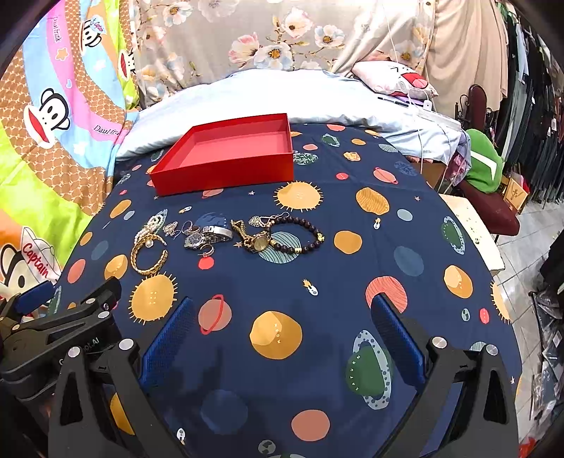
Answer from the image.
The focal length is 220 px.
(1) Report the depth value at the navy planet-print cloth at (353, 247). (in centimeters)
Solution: Approx. 24.4 cm
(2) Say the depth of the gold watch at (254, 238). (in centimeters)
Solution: Approx. 23.9 cm
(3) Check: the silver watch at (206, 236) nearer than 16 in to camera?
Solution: Yes
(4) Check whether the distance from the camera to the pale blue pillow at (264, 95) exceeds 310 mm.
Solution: Yes
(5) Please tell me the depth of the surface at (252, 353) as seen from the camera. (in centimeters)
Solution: Approx. 17.1 cm
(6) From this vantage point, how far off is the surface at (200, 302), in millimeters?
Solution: Approx. 207 mm
